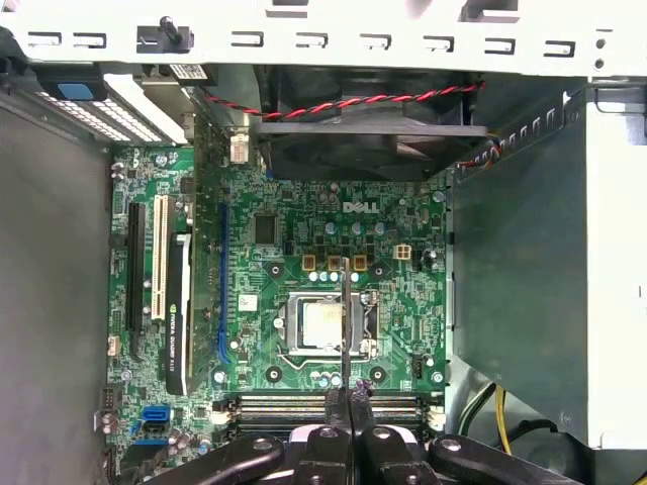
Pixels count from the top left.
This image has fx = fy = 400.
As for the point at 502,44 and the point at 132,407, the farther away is the point at 132,407.
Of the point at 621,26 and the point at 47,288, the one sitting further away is the point at 47,288.
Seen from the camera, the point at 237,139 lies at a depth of 26.8 centimetres.
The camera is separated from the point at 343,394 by 14.7 centimetres.
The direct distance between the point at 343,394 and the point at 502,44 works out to 13.8 centimetres.
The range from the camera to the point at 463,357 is 28.3 centimetres.
